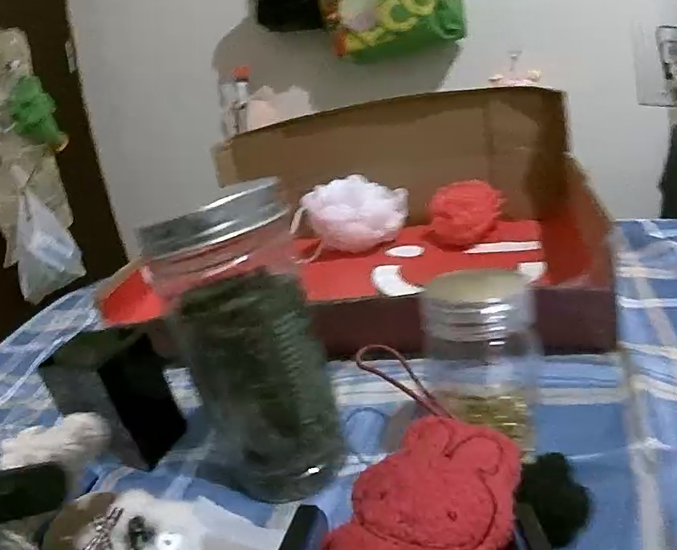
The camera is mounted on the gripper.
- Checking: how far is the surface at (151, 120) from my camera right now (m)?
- 1.549 metres
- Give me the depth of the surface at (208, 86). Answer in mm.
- 1450 millimetres
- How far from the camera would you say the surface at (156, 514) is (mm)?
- 186 millimetres
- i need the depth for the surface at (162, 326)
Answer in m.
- 0.323 metres
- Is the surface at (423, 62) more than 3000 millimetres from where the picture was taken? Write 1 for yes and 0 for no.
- 0
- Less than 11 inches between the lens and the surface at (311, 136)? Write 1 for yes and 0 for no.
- 0
